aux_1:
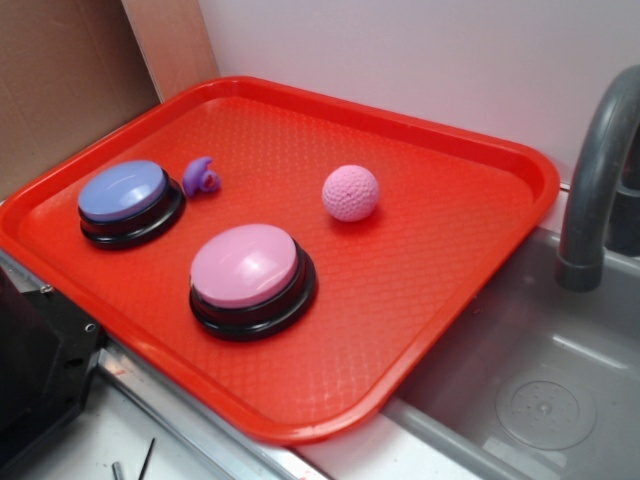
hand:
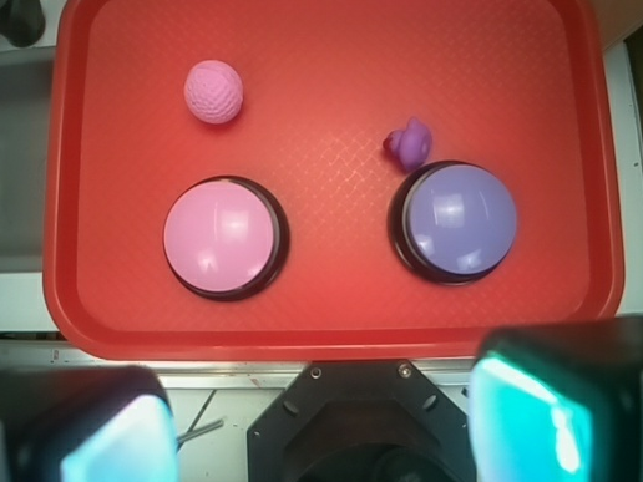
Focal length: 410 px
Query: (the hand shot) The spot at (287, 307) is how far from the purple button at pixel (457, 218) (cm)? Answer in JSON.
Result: {"answer_cm": 13}
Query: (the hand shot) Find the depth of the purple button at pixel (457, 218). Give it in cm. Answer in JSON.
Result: {"answer_cm": 26}
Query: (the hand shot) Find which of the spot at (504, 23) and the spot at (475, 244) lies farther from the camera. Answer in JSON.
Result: {"answer": "spot at (504, 23)"}
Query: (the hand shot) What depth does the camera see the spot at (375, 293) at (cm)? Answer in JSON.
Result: {"answer_cm": 29}
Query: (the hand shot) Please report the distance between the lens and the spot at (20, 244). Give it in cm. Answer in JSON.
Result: {"answer_cm": 29}
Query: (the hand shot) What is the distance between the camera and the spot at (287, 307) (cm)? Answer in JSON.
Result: {"answer_cm": 29}
